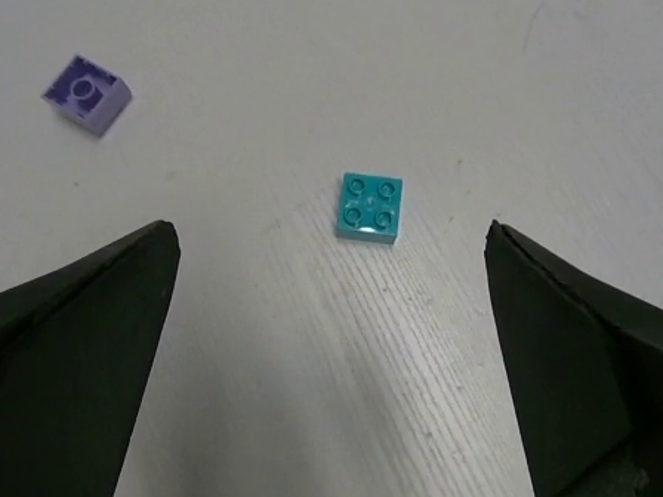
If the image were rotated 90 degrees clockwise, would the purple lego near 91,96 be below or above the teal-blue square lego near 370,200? above
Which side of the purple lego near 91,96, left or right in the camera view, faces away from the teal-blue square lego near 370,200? left
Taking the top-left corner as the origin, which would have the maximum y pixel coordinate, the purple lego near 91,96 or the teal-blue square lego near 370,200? the teal-blue square lego
